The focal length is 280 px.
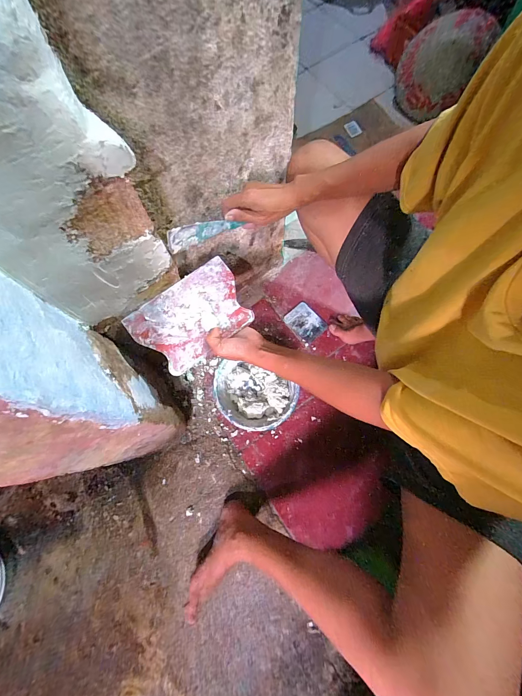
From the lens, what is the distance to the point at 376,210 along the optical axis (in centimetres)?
48.2

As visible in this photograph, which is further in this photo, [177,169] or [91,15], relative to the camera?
[177,169]

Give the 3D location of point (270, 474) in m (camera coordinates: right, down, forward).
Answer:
(0.022, 0.298, 0.668)

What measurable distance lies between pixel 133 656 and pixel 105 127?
94.4cm

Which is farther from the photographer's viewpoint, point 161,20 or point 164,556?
point 164,556

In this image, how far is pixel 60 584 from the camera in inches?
26.23

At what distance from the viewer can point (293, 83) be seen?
0.416 m

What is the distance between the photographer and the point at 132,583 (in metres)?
0.646

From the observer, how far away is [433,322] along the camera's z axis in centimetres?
32.1

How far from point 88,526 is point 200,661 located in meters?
0.381

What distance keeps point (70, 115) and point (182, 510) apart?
710mm

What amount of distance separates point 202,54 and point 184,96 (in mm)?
43

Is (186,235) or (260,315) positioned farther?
(260,315)

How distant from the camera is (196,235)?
46.2cm

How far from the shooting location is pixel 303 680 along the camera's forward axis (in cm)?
54.8

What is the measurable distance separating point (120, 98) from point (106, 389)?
330 mm

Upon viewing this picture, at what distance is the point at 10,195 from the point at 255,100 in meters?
0.331

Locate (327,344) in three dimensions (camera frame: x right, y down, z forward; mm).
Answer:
(176, -11, 755)

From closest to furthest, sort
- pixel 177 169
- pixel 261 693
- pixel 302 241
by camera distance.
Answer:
pixel 177 169 → pixel 261 693 → pixel 302 241

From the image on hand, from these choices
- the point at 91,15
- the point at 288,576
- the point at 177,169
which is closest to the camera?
the point at 91,15

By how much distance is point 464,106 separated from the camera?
0.870ft

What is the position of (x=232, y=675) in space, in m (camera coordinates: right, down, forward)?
(-0.057, 0.654, 0.564)

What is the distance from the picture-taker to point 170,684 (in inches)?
22.69
